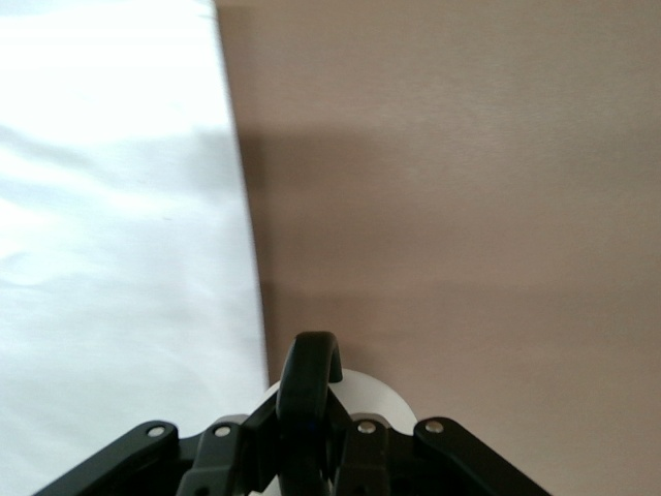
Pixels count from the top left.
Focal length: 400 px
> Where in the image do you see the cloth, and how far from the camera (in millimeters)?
column 114, row 207, 225 millimetres
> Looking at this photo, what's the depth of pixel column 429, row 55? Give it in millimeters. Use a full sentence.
The estimated depth of pixel column 429, row 55 from the camera is 197 millimetres.
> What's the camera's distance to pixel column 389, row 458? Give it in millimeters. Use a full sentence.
By my estimate, pixel column 389, row 458 is 106 millimetres from the camera.
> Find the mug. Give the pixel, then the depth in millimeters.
This image doesn't seem to have a mug in it.
